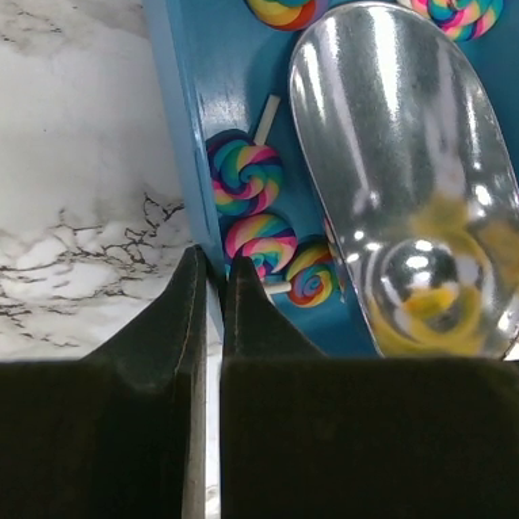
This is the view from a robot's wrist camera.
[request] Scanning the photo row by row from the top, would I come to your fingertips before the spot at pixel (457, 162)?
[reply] no
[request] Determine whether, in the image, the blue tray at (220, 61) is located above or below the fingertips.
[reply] above
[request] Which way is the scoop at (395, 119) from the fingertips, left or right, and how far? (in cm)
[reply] right: 4.7 centimeters
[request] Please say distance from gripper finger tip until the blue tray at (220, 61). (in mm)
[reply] about 56 millimeters
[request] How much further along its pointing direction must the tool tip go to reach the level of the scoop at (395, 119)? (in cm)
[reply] about 3.3 centimeters
